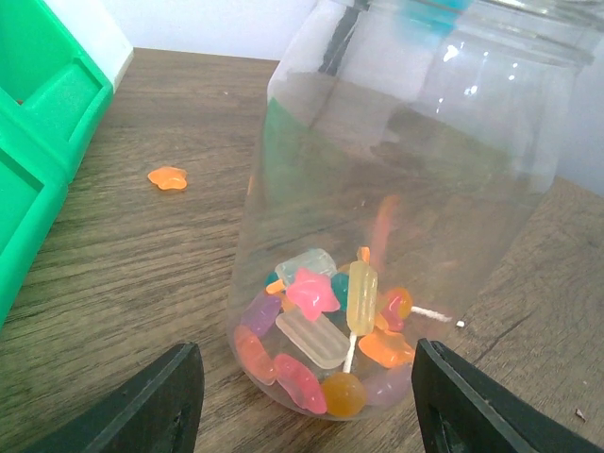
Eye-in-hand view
> Depth reading at the surface at (215, 75) (cm)? A rough figure will do.
Approx. 43 centimetres.
> Now find how far the surface at (118, 96) is from the surface at (156, 245). I need it in cm. A rough figure will do.
Approx. 20 centimetres.
> Say the depth of the surface at (171, 31). I need it in cm. A rough figure will do.
Approx. 51 centimetres.
> Is the surface at (423, 356) further away from the camera than the surface at (151, 162)? Return a boolean.
False
> So how far away from us is the surface at (231, 164) in this picture (cm)? A rough figure will do.
Approx. 26 centimetres.
> How far are the surface at (171, 31) and the surface at (231, 164) from each other (cm)? A rough figure will do.
Approx. 37 centimetres.
> Tell me the distance from the camera to the surface at (156, 245). I need it in cm. A rough figure will do.
Approx. 17 centimetres.
